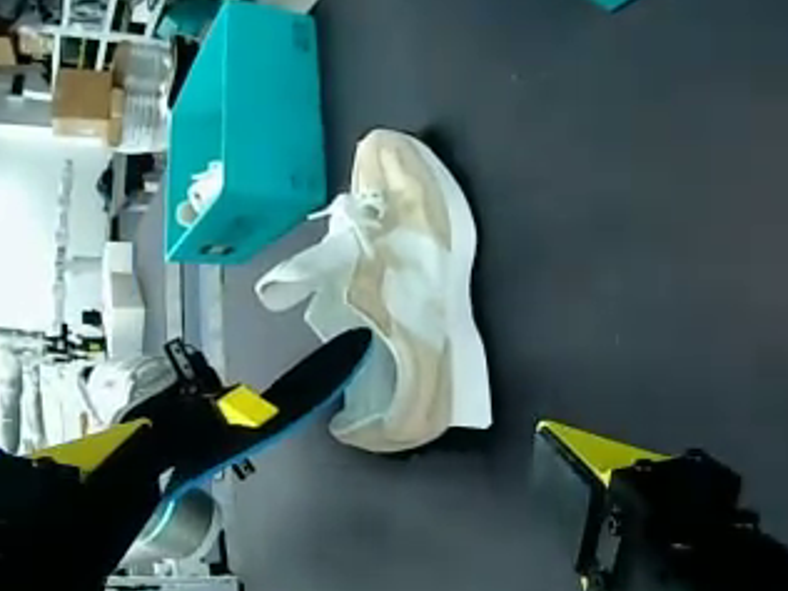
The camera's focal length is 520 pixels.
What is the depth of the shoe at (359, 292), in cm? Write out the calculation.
Physical span ~ 16.2 cm
Edges: (263, 301), (467, 284)
Apparent span = sqrt((467 - 263)**2 + (301 - 284)**2) = 205 px
Depth = focal length * physical span / apparent span = 520 * 16.2 / 205 = 41.1 cm
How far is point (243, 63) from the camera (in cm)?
65.1
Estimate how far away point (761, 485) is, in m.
0.198
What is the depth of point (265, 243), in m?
0.822
